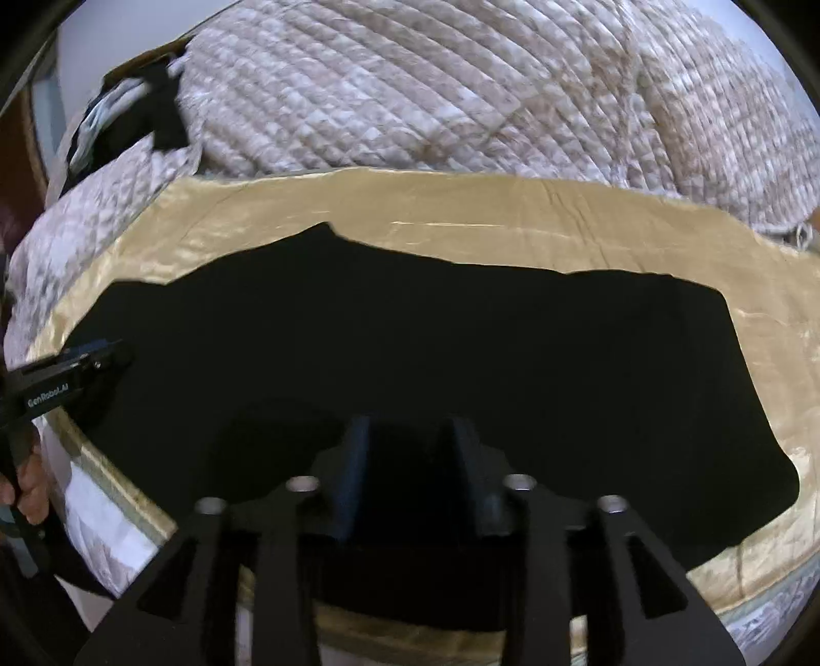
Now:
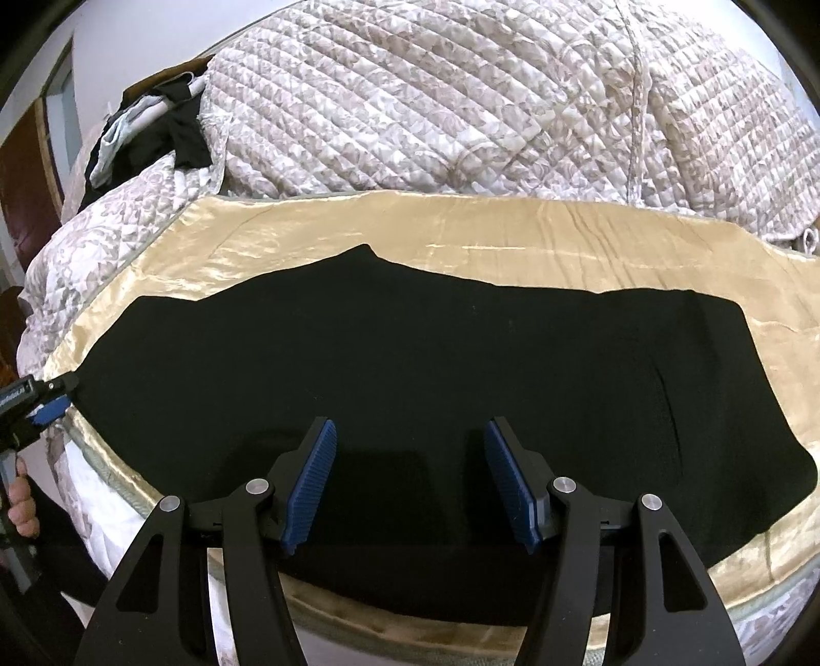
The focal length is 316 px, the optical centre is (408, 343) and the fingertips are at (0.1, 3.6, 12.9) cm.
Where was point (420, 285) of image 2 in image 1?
[380, 264]
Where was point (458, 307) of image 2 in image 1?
[418, 286]
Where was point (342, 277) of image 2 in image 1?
[302, 256]
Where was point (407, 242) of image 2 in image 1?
[373, 219]
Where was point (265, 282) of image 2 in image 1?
[229, 262]
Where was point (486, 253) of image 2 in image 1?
[451, 230]
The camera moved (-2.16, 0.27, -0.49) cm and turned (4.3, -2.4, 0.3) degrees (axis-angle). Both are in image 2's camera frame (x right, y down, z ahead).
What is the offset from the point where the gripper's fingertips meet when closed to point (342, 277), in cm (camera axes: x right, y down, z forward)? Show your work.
Same point in image 1: (302, 256)
Lens distortion: too large to triangulate
Estimated depth ~ 23.1 cm
Right of the camera ~ -5.0 cm
Down from the camera ~ -5.0 cm
From the fingertips = (right, down, depth) - fingertips = (-5.0, -5.0, 23.1) - (0.1, 3.6, 12.9) = (-5.1, -8.6, 10.2) cm
Between the fingers? no
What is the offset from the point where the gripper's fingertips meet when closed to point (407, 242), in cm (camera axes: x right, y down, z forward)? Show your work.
Same point in image 1: (373, 219)
Lens distortion: too large to triangulate
Estimated depth ~ 30.8 cm
Right of the camera ~ -0.1 cm
Down from the camera ~ -10.3 cm
From the fingertips = (right, down, depth) - fingertips = (-0.1, -10.3, 30.8) - (0.1, 3.6, 12.9) = (-0.2, -13.9, 17.9) cm
Between the fingers? no
